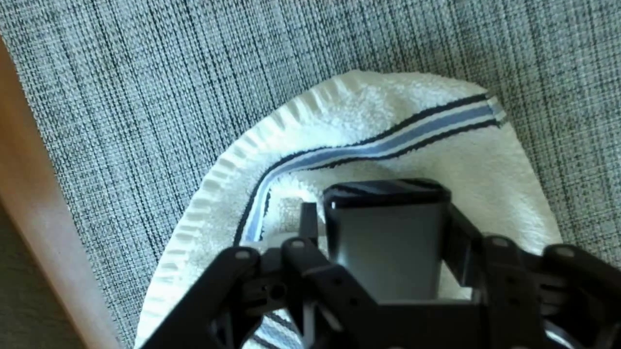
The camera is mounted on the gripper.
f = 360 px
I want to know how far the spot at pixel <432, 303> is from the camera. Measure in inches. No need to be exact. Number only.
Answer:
4
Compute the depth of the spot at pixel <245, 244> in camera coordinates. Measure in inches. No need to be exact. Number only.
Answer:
7
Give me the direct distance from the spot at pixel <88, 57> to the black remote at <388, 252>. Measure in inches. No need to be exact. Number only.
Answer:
7
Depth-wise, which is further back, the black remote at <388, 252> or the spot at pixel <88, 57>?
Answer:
spot at pixel <88, 57>
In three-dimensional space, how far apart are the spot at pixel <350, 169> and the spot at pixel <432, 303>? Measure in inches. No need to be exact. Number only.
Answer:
4
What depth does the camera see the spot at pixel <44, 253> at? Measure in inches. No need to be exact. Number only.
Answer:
8
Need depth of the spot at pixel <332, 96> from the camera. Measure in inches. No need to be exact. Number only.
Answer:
6
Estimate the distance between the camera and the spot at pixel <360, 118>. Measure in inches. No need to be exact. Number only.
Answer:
7
